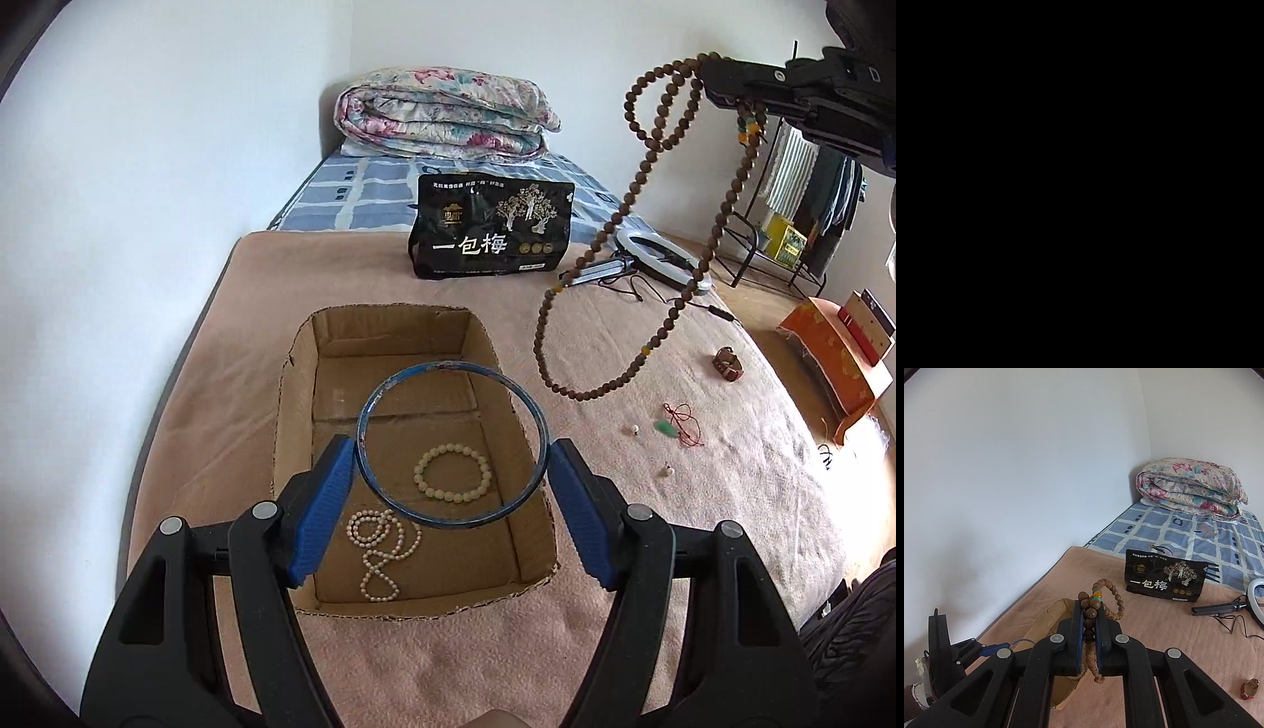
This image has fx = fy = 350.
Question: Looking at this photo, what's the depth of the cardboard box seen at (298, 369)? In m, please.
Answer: 0.281

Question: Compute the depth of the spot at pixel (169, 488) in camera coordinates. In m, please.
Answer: 0.217

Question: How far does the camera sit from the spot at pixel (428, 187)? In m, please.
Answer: 0.401

